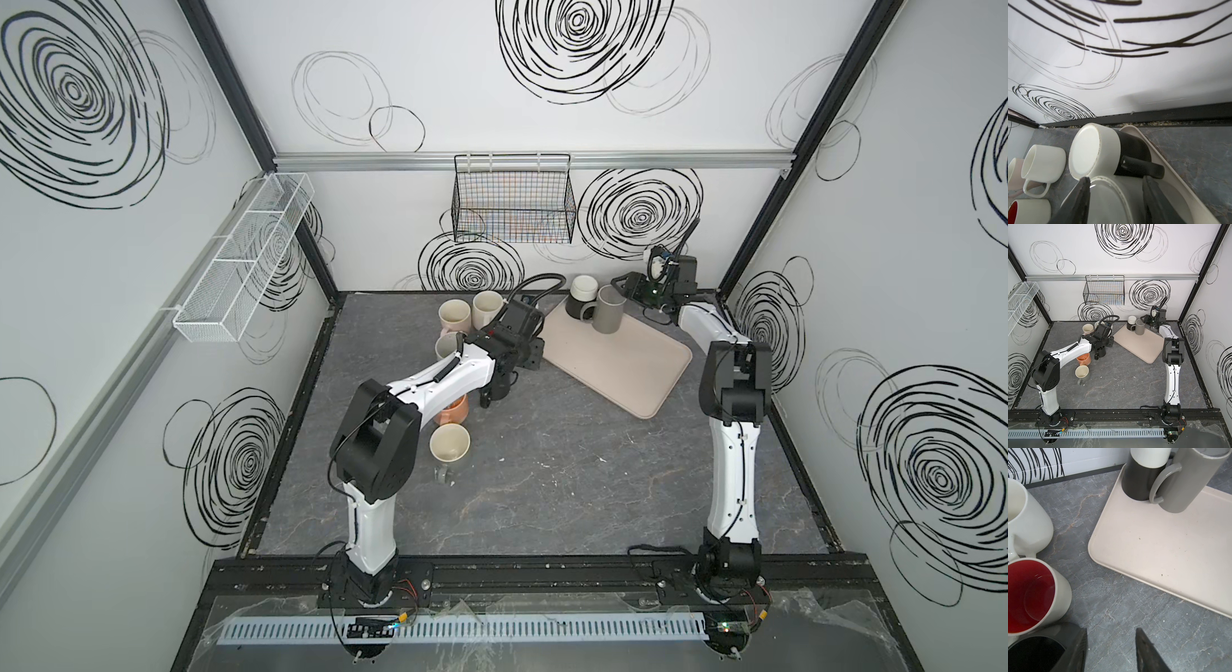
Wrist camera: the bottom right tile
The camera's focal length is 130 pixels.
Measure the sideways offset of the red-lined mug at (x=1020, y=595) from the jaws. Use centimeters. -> 14 centimetres to the left.
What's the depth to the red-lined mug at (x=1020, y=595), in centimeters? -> 20 centimetres.
